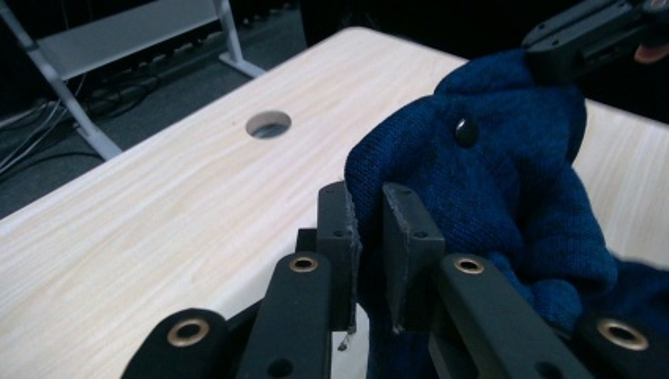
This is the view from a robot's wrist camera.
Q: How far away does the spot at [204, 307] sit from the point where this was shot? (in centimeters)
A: 23.9 cm
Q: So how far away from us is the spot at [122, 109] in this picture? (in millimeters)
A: 1598 mm
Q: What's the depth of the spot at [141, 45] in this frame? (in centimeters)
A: 146.4 cm
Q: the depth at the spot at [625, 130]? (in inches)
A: 13.5 in
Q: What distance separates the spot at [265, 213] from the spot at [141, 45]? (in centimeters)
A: 154.6 cm
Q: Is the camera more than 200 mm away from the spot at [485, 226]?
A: No
